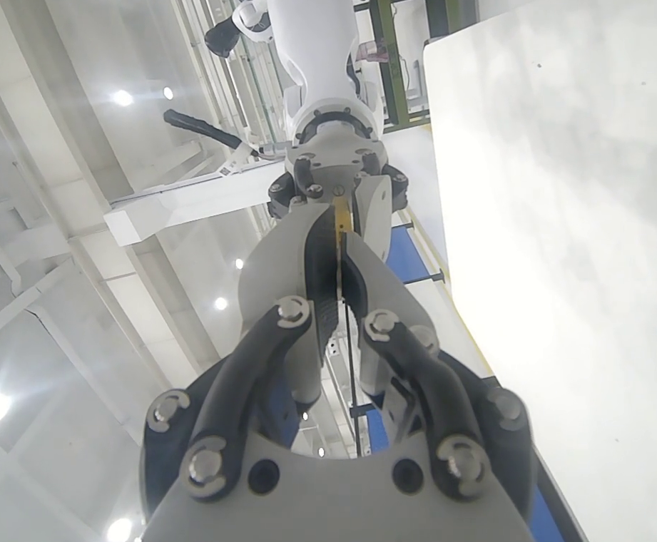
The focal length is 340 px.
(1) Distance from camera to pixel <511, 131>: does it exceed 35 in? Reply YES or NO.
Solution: NO
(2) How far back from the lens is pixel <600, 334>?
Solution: about 29.3 cm
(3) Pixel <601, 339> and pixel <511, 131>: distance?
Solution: about 23.2 cm
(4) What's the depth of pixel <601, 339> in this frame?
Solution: about 29.6 cm
